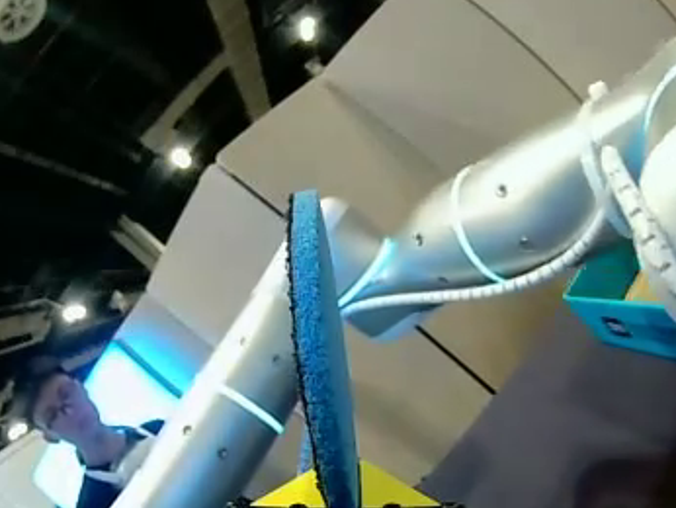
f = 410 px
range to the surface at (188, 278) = 183.7 cm
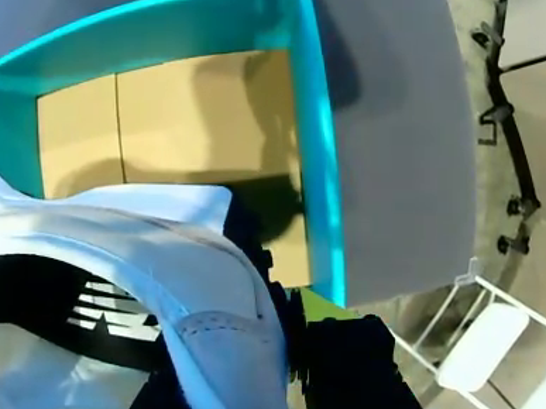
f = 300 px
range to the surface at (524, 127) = 92.3 cm
